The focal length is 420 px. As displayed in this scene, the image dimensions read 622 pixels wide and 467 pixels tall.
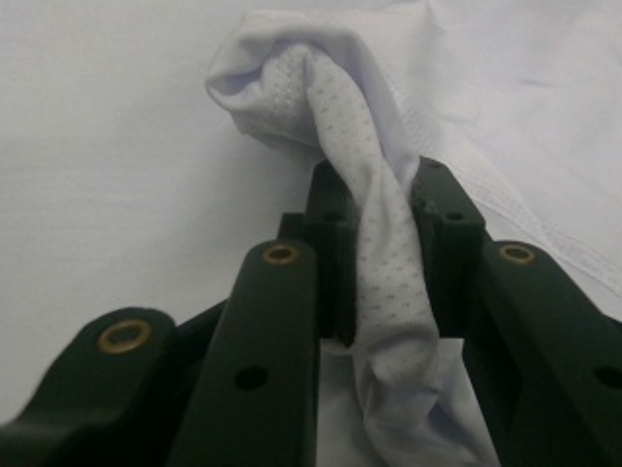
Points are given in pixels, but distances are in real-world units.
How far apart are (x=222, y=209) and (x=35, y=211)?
1.82 inches

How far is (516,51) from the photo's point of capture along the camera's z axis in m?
0.121

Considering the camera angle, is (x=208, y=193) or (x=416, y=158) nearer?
(x=416, y=158)

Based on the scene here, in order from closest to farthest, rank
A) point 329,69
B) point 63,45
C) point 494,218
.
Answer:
point 329,69 → point 494,218 → point 63,45

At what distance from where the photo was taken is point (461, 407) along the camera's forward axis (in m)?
0.083

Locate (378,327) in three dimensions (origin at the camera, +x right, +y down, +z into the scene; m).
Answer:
(0.012, 0.017, 0.076)

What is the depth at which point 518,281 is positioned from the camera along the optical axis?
6.4 centimetres

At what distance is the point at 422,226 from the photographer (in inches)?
3.13

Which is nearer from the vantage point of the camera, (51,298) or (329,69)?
(329,69)

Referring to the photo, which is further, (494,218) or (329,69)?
(494,218)

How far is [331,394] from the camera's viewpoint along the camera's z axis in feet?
0.317

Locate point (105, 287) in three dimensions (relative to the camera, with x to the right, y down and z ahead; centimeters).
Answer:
(-4.9, 1.3, 10.5)

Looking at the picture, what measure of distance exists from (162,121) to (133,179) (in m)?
0.019

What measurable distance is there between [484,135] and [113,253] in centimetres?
10.1

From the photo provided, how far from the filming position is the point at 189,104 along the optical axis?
0.396ft

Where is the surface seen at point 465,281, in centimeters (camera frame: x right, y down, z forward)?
(2.9, 0.9, 7.5)

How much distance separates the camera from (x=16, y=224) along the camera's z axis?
11.0cm

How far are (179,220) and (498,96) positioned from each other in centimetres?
9.4

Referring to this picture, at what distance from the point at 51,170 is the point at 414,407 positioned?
107mm

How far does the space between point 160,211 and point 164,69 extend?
44 millimetres

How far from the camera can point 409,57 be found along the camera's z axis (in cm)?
11.1

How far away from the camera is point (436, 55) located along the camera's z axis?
118mm

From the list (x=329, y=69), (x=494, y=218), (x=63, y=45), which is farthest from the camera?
(x=63, y=45)
